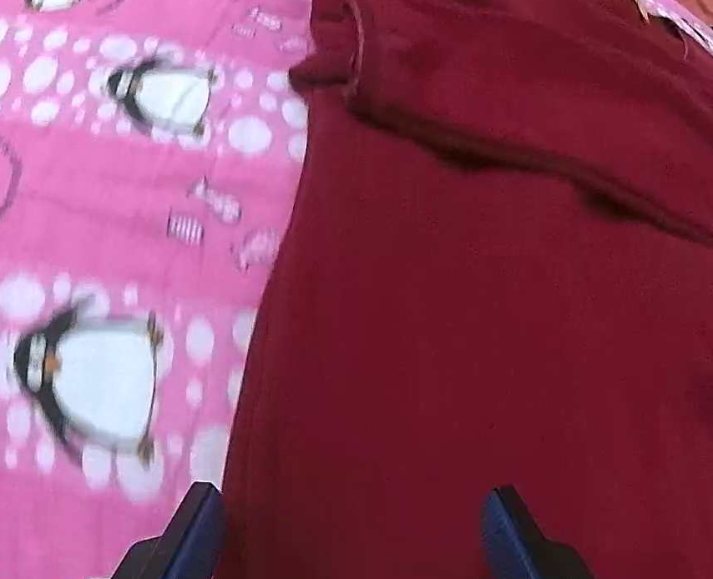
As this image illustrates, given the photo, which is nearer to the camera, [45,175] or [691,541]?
[691,541]

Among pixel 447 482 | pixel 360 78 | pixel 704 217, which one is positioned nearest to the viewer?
pixel 447 482

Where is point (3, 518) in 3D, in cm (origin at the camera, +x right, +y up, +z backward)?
(-10.6, -6.3, -11.5)

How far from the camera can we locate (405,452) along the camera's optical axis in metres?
0.145

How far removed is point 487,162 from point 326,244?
0.288 feet

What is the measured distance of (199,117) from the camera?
212 millimetres

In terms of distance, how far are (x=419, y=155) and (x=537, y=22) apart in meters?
0.124

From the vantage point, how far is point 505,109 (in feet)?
0.723

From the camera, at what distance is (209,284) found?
171 mm

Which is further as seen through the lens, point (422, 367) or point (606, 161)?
point (606, 161)

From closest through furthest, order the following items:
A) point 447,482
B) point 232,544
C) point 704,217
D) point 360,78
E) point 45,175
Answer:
1. point 232,544
2. point 447,482
3. point 45,175
4. point 360,78
5. point 704,217

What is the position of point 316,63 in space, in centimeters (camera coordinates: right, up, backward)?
(-1.9, 10.8, -22.7)

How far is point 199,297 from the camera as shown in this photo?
6.60 inches

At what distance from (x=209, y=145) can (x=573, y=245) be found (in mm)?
159

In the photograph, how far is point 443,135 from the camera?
0.692 ft

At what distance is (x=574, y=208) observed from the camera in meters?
0.217

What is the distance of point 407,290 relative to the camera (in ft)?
0.576

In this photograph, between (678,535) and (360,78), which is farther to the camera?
(360,78)

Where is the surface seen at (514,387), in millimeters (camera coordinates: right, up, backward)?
(54, -32, -167)

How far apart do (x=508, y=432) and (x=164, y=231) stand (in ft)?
0.455

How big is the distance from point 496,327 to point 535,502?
0.205 ft

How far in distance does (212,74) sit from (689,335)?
0.251 metres

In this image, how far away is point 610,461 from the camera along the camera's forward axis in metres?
0.161
